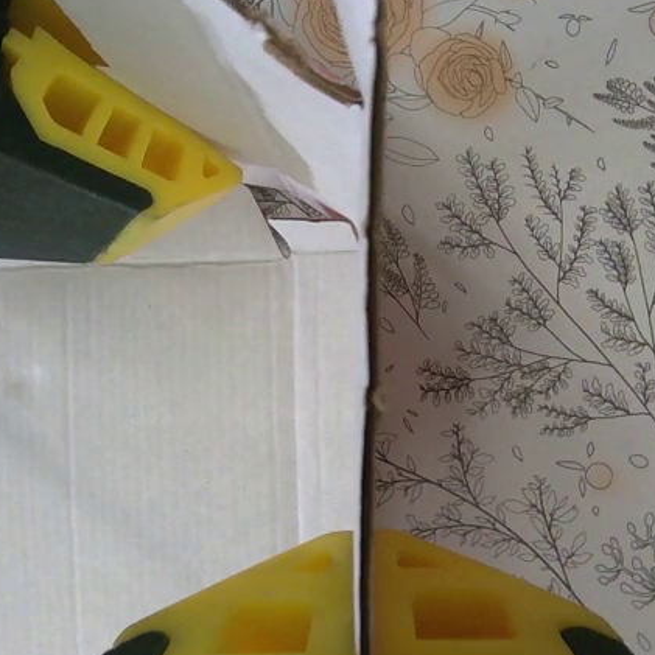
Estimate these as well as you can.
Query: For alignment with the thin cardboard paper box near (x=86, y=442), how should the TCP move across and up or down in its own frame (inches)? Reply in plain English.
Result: Move 4 in left and 2 in down.
